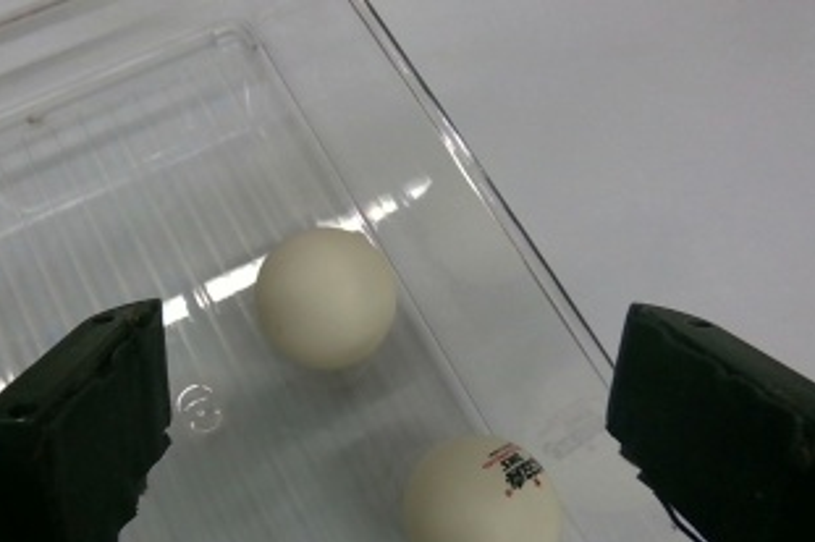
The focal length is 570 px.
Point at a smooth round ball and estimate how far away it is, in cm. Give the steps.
Location: (323, 278)
Edge pixels: (324, 229), (324, 367)
Apparent size = 367 - 229 = 138 px
Real size ≈ 4.0 cm
Depth = focal length · real size / apparent size = 570 · 4.0 / 138 = 16.5 cm
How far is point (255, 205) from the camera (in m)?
0.195
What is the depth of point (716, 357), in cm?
7.5
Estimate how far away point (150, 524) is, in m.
0.169
